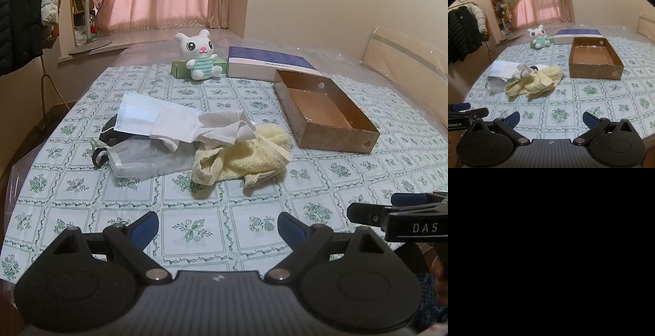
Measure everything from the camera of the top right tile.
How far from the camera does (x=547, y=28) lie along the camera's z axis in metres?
1.25

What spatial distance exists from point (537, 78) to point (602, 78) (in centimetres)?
24.6

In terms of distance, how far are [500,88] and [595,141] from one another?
0.41 m

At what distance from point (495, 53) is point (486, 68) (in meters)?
0.39

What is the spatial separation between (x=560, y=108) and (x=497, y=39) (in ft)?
6.27

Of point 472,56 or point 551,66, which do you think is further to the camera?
point 472,56

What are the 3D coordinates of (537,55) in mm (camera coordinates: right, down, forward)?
(-86, -206, 572)

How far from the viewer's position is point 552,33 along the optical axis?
36.26 inches

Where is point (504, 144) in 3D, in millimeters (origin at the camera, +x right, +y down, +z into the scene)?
(-29, 35, 48)

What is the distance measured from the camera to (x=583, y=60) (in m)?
0.44

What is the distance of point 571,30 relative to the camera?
71.4 cm

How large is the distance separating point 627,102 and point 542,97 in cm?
29.1

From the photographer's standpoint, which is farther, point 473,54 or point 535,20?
point 535,20

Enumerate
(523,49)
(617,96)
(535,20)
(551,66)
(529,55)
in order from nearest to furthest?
(617,96)
(551,66)
(529,55)
(523,49)
(535,20)

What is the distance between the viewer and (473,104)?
36.3 cm

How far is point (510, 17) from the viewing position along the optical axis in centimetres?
169.4

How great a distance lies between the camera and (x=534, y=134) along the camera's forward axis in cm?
24.5

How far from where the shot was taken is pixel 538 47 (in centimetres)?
63.0

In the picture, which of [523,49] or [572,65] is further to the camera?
[523,49]

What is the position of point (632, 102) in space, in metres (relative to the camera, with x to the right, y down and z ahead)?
(0.268, 0.043, 0.231)

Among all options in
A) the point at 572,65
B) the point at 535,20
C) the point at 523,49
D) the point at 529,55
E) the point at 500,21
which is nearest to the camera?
the point at 572,65

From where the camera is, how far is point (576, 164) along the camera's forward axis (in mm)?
37

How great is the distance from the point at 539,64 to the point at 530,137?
0.37m
